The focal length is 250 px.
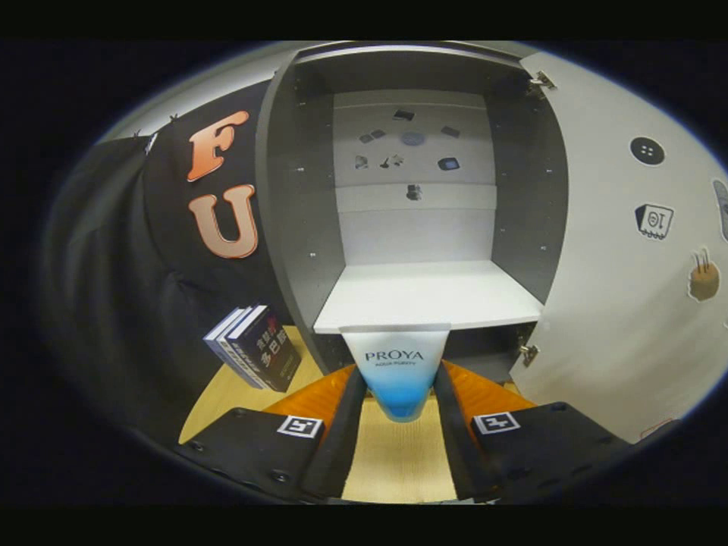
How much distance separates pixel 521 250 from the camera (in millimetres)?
403

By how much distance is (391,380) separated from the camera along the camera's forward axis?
123 millimetres

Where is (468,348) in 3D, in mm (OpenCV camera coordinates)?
(267, 225, 576)

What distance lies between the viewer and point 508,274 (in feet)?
1.563

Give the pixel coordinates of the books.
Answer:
[257,349]

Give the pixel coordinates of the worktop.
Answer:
(398, 462)

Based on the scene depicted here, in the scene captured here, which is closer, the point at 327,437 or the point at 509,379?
the point at 327,437

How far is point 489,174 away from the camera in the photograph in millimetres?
476

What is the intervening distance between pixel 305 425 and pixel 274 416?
0.047 feet

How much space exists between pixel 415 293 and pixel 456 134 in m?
0.418

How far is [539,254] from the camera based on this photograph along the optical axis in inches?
13.22

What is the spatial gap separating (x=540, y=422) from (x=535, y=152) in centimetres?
41.5

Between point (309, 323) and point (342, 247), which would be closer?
point (309, 323)

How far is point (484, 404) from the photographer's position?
0.087 m

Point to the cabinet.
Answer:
(297, 227)

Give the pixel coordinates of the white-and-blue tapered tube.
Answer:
(396, 371)

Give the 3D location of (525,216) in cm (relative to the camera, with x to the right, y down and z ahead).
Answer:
(28.5, -12.1, 36.5)

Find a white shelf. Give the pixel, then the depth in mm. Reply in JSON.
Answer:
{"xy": [429, 293], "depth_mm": 437}

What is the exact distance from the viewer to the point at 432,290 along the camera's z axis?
0.447 m

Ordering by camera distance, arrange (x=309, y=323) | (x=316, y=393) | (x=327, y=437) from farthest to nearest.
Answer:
1. (x=309, y=323)
2. (x=316, y=393)
3. (x=327, y=437)

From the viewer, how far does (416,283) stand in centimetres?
48.0

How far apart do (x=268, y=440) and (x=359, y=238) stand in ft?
1.809
